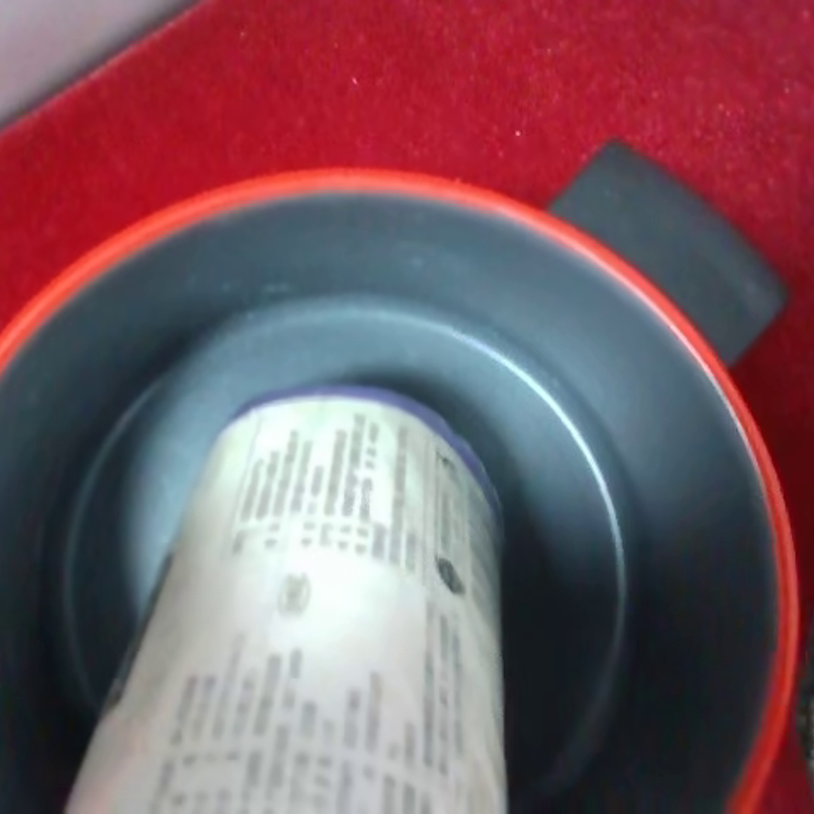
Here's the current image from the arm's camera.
The width across the dark pot handle located at (624, 202) works out to 17 millimeters.
The depth at the dark pot handle located at (624, 202) is 182 millimeters.
Taking its longest dimension, the dark pot handle located at (624, 202) measures about 42 millimeters.
